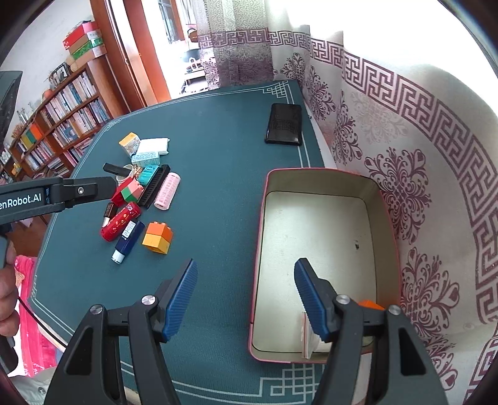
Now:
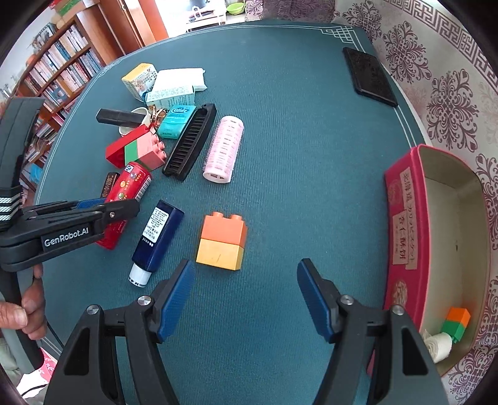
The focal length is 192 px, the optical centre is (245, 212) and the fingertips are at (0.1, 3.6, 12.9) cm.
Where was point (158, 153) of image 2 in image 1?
[136, 193]
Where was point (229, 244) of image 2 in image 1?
[156, 235]
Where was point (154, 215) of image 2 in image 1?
[129, 224]
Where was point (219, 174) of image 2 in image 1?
[161, 204]
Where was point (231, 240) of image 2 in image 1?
[158, 233]
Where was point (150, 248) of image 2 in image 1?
[124, 240]
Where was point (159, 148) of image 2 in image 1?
[137, 190]
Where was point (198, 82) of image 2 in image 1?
[163, 149]
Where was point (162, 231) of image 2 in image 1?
[131, 232]
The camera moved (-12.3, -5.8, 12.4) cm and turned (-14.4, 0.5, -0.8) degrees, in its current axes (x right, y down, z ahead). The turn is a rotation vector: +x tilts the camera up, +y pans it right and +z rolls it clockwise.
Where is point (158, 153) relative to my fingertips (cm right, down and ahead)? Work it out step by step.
Same point in image 1: (136, 193)
Lens distortion: too large to triangulate
Estimated depth: about 18.9 cm
Right of the camera: about -9.6 cm
Down from the camera: about -6.6 cm
Offset = (right, down, depth) - fingertips = (-9.6, -6.6, 18.9) - (0.1, 3.6, 12.9) = (-9.7, -10.2, 6.0) cm
If I closed now, would that point be between the fingertips? no
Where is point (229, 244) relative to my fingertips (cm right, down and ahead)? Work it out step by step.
Same point in image 1: (156, 235)
Lens distortion: too large to triangulate
Estimated depth: about 14.1 cm
Right of the camera = (x - centre x) * depth / focal length = (229 - 245) * 14.1 / 192 = -1.2 cm
Down from the camera = (y - centre y) * depth / focal length = (244 - 212) * 14.1 / 192 = 2.4 cm
Offset = (right, down, depth) - fingertips = (-1.2, 2.4, 14.1) - (0.1, 3.6, 12.9) = (-1.3, -1.2, 1.2) cm
If I closed now, would that point be between the fingertips? maybe
